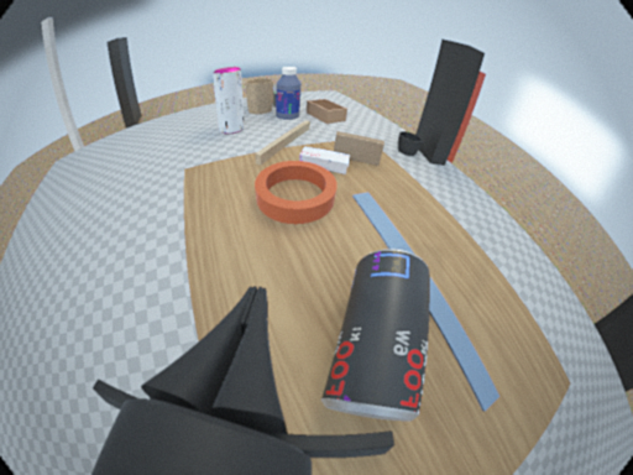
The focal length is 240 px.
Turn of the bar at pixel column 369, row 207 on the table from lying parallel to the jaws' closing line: 68°
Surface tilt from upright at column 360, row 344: 49°
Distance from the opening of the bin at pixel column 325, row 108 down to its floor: 29 millimetres
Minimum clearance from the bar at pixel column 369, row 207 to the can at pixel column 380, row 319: 18 millimetres
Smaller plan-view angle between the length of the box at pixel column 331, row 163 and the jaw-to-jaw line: 12°
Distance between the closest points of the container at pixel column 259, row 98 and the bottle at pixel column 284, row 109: 22 millimetres
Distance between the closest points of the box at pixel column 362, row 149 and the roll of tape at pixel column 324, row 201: 74 millimetres
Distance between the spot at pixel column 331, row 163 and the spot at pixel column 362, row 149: 65 millimetres
